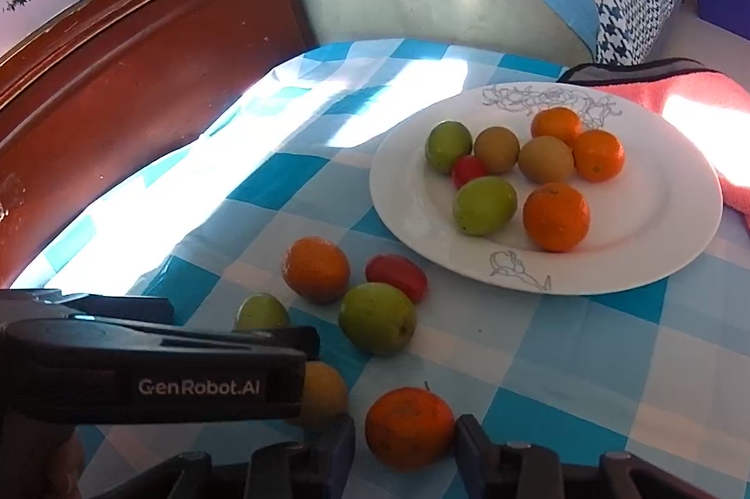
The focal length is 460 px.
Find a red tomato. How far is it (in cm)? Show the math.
Location: (393, 269)
Edges: (369, 261), (426, 288)
Size in the image = sqrt((426 - 369)**2 + (288 - 261)**2) = 63 px
True size ~ 3.0 cm
Depth = focal length * true size / size in the image = 460 * 3.0 / 63 = 21.9 cm
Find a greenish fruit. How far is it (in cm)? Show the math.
Location: (485, 206)
Edges: (453, 206), (517, 206)
Size in the image = 517 - 453 = 64 px
True size ~ 3.1 cm
Depth = focal length * true size / size in the image = 460 * 3.1 / 64 = 22.3 cm
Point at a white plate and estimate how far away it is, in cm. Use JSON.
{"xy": [654, 217], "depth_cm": 20.7}
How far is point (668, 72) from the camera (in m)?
0.261
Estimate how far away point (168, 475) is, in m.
0.077
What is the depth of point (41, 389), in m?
0.089
